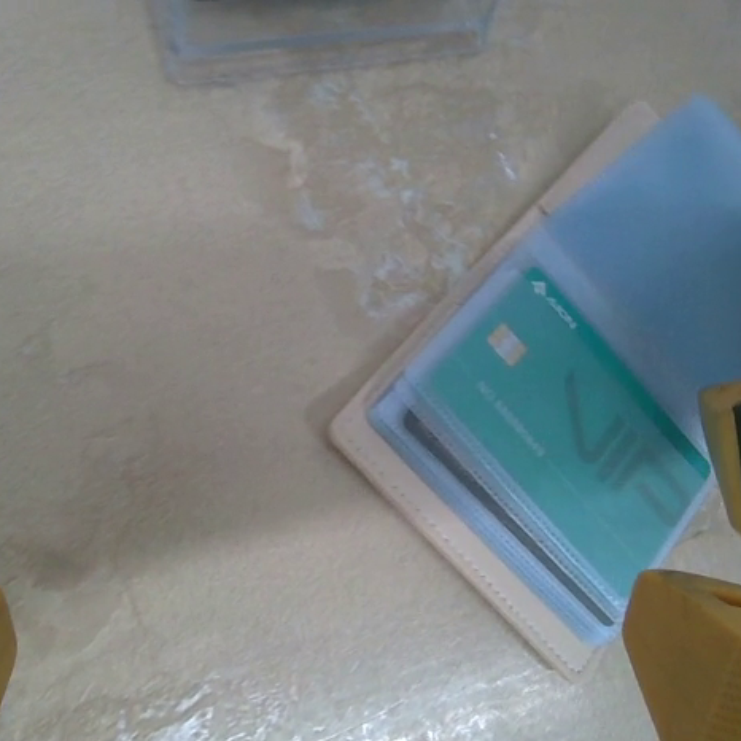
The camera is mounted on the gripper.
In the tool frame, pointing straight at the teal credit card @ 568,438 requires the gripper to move down.
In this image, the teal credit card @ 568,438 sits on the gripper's right.
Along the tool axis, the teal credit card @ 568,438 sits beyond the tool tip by 85 millimeters.
